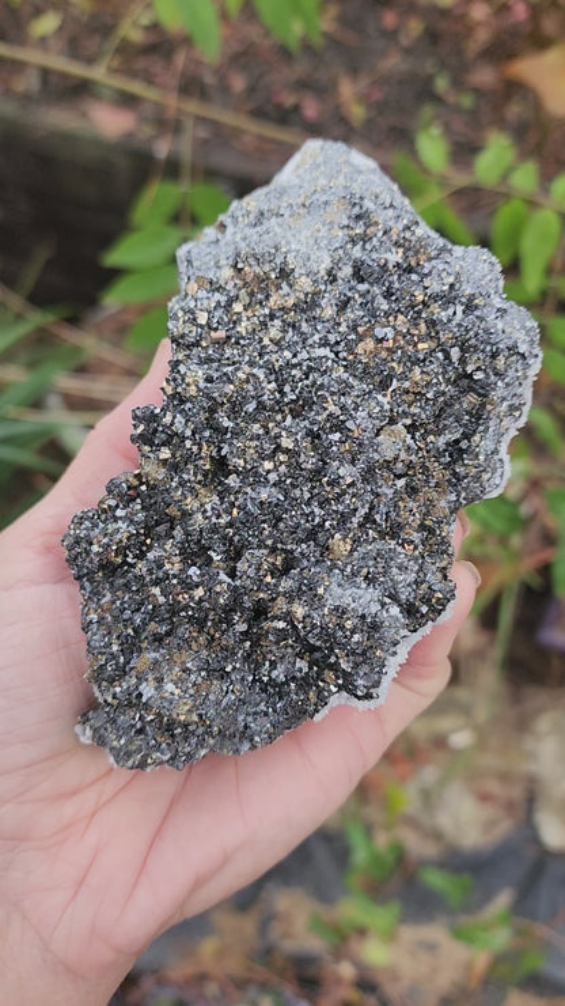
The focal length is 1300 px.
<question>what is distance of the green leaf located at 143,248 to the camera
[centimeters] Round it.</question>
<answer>Roughly 51 centimetres.</answer>
